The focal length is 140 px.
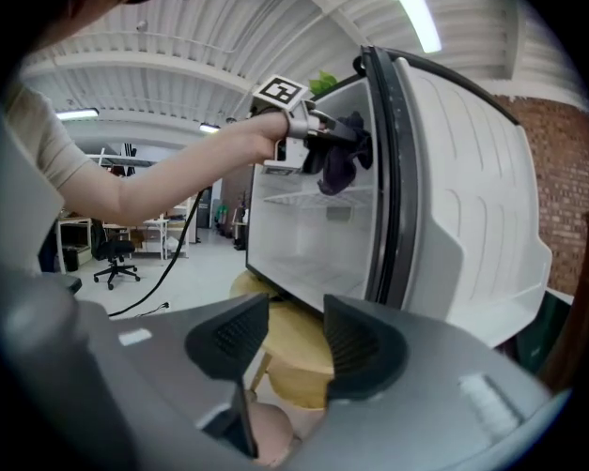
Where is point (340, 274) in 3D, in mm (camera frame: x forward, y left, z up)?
(390, -132, -113)

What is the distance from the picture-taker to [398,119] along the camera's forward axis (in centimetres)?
9.9

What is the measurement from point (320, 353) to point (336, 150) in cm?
35.3

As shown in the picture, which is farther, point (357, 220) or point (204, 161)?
point (357, 220)

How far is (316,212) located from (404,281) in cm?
40.9

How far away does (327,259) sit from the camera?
46.6 cm

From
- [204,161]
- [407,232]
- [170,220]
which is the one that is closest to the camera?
[407,232]

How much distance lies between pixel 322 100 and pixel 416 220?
296 millimetres

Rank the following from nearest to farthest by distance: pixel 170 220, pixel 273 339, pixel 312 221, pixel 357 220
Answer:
pixel 273 339, pixel 357 220, pixel 312 221, pixel 170 220

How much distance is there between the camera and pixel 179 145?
242.9 centimetres

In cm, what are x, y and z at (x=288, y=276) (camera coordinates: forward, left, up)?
(37.2, 1.5, -10.9)

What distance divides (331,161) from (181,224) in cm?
314.2

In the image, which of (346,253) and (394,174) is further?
(346,253)

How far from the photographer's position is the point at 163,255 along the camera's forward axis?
219.2cm

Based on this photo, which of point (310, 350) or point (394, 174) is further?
point (310, 350)

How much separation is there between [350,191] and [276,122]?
17.7 cm

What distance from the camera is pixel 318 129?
19.4 cm

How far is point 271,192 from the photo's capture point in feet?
1.540

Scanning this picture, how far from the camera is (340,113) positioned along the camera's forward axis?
244 mm

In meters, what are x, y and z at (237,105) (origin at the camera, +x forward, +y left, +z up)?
(1.839, 1.025, 2.294)

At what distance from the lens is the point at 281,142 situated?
0.644 feet

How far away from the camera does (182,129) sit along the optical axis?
2.148 metres

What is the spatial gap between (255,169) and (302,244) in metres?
0.321
